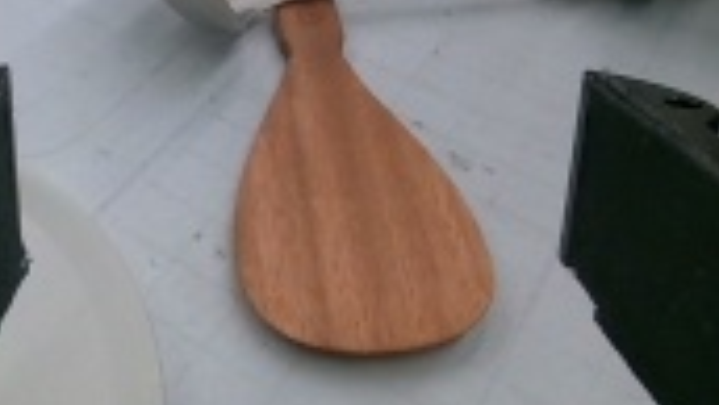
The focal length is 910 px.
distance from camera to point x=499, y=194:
31.4cm
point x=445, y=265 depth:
28.0cm
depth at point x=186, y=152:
30.4cm
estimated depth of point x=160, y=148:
30.3cm
